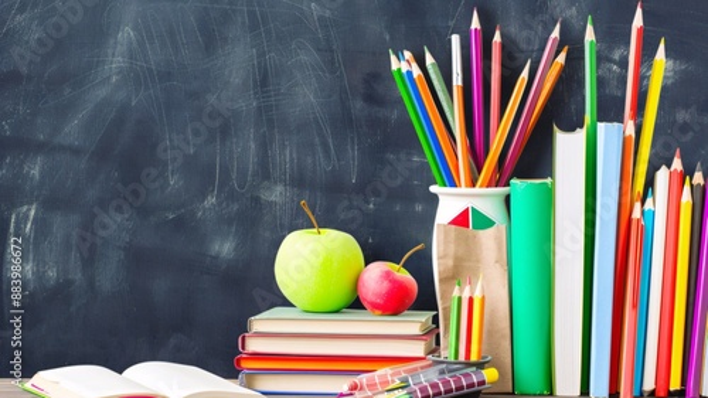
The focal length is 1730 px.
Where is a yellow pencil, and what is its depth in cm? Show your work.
Location: (680, 288)
Edge pixels: (674, 390), (688, 177)
Apparent size = √((688 − 674)² + (390 − 177)²) = 213 px
True size ≈ 17.1 cm
Depth = focal length × true size ÷ apparent size = 1730 × 17.1 ÷ 213 = 138.9 cm
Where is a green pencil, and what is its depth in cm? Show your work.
Location: (589, 200)
Edge pixels: (586, 390), (589, 16)
Apparent size = √((589 − 586)² + (390 − 16)²) = 374 px
True size ≈ 30.4 cm
Depth = focal length × true size ÷ apparent size = 1730 × 30.4 ÷ 374 = 140.6 cm
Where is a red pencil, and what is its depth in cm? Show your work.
Location: (669, 274)
Edge pixels: (660, 395), (677, 149)
Apparent size = √((677 − 660)² + (395 − 149)²) = 247 px
True size ≈ 19.8 cm
Depth = focal length × true size ÷ apparent size = 1730 × 19.8 ÷ 247 = 138.7 cm
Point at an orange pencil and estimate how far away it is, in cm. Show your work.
Location: (622, 242)
Edge pixels: (613, 373), (630, 121)
Apparent size = √((630 − 613)² + (373 − 121)²) = 253 px
True size ≈ 20.3 cm
Depth = focal length × true size ÷ apparent size = 1730 × 20.3 ÷ 253 = 138.8 cm
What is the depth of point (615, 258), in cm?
139.1
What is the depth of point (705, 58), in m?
1.487
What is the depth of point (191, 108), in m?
1.536
